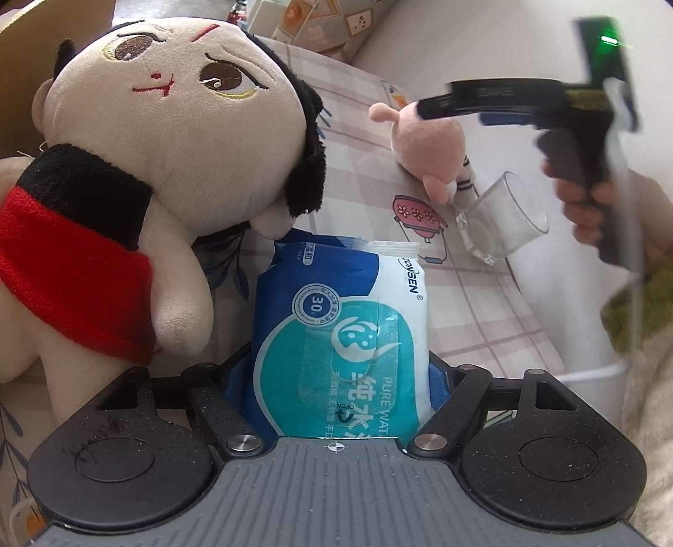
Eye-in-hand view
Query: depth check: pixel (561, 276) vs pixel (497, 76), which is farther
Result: pixel (497, 76)
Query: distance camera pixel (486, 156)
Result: 381 mm
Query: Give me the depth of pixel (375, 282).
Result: 120 mm
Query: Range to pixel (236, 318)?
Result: 162 mm
